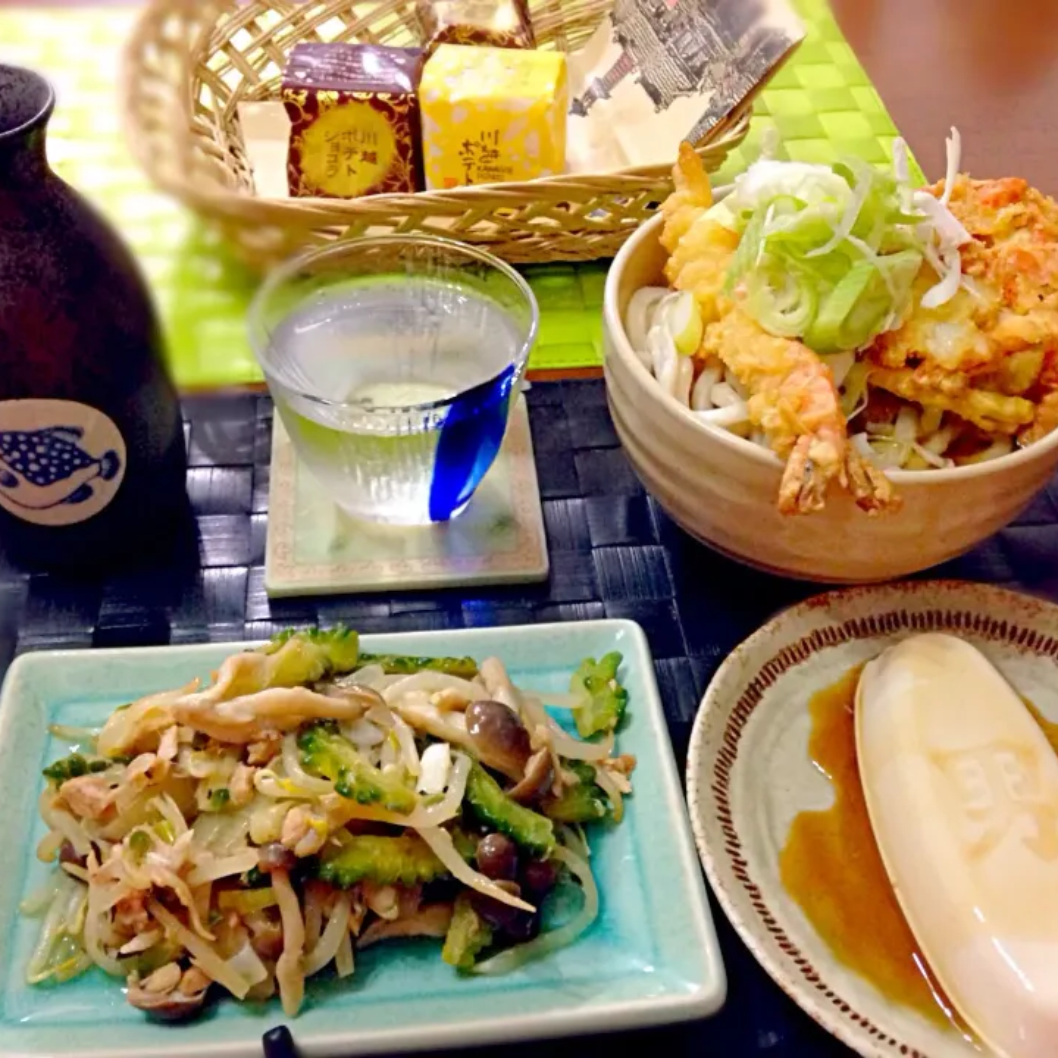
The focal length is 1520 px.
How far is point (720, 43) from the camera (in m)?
0.576
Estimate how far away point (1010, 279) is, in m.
0.430
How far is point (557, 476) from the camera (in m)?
0.500
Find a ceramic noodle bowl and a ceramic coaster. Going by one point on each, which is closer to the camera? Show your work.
Ceramic noodle bowl: at (754, 476), depth ~ 40.9 cm
Ceramic coaster: at (404, 550), depth ~ 47.1 cm
Compare the depths: 40.9 < 47.1
Closer to the camera: ceramic noodle bowl
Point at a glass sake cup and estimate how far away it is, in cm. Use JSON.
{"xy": [396, 368], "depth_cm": 50.0}
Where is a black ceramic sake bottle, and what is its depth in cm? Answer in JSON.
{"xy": [34, 328], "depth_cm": 40.7}
